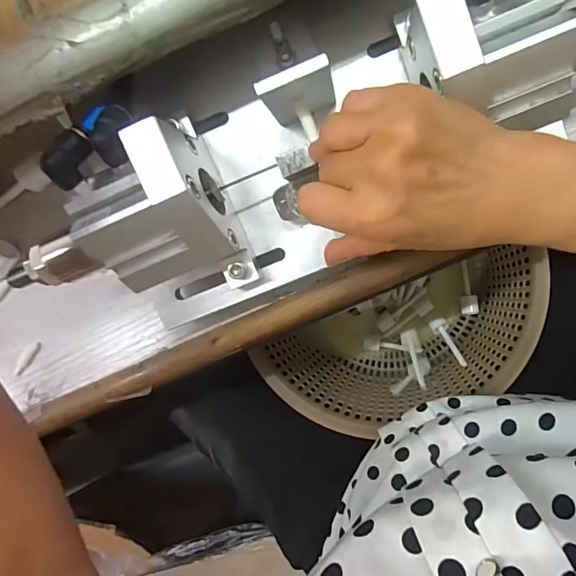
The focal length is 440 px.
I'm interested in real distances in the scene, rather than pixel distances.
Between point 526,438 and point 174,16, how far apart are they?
295 mm

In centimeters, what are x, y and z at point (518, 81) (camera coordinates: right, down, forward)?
(11.3, -10.1, 20.1)

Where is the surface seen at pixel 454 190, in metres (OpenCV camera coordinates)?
(0.072, -0.041, 0.178)

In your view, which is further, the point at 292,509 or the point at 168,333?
the point at 292,509

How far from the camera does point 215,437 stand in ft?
1.51

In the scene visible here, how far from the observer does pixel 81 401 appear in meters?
0.34

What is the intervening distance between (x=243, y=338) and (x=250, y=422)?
7.39 inches

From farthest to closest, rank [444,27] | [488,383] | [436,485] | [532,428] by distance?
[488,383], [532,428], [436,485], [444,27]

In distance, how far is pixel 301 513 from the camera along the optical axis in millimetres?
433

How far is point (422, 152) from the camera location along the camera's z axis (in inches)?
6.63

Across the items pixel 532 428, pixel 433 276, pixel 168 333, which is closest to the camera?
pixel 532 428

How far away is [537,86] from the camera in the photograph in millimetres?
203

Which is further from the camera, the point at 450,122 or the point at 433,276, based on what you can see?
the point at 433,276

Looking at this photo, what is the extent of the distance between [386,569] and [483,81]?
0.23m

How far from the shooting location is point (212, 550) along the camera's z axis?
0.62m

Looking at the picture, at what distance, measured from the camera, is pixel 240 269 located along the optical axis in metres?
0.27

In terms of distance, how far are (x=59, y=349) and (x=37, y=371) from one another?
2.2 centimetres

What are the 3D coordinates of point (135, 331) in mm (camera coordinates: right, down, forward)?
(-109, 33, 340)

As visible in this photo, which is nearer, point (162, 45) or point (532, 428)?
point (162, 45)

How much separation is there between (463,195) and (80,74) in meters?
0.19

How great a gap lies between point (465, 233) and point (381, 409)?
1.057ft

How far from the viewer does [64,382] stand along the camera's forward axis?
352 millimetres

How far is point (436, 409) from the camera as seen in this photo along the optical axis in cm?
37.0
